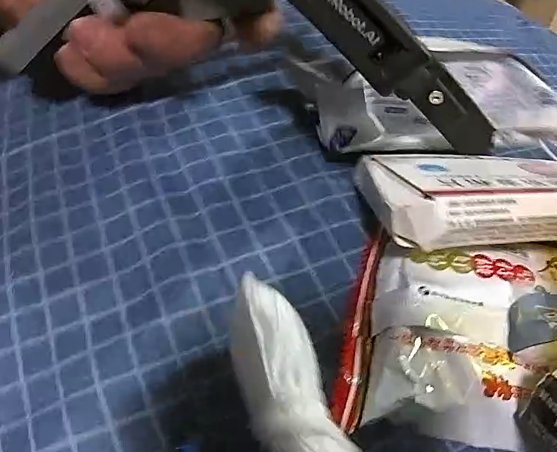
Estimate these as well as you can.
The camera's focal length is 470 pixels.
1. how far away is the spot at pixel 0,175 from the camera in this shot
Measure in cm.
Its depth is about 19.0 cm.
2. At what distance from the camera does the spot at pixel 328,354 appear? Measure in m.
I'd estimate 0.143 m.
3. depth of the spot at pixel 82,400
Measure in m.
It's 0.128 m away.
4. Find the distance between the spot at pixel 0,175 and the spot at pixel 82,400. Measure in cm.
Approximately 12.3 cm.
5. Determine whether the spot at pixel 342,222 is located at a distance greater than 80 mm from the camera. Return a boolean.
true
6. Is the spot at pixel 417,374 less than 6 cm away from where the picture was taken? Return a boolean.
false
